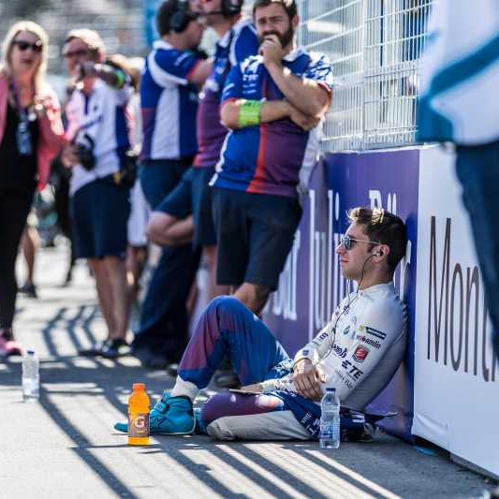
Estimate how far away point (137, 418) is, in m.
12.234
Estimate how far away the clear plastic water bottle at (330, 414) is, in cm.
1210.9
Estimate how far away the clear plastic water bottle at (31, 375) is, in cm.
1532.4
